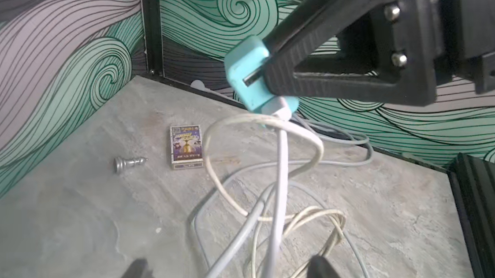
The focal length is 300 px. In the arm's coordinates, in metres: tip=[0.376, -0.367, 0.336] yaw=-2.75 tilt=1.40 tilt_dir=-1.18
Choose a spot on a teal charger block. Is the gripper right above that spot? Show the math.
Teal charger block: pixel (247, 57)
Spot straight below the gripper: below the image
Gap right in the image: about 0.008 m
Gap up in the image: about 0.084 m
Image right, in the arm's axes = (cos(yaw), sin(yaw)) = (cos(-2.75), sin(-2.75)) = (-0.924, -0.382)
Image up, in the arm's axes = (-sin(yaw), cos(yaw)) = (0.382, -0.924)
Move = gap right * image right + gap up * image up = 0.008 * (-0.924, -0.382) + 0.084 * (0.382, -0.924) = (0.025, -0.081) m
Target = tip + move = (0.376, -0.367) + (0.025, -0.081) = (0.401, -0.448) m
Distance to move = sqrt(0.025^2 + (-0.081)^2) = 0.085 m
Lined up (within 0.02 m)? 0.085 >= 0.02, so no
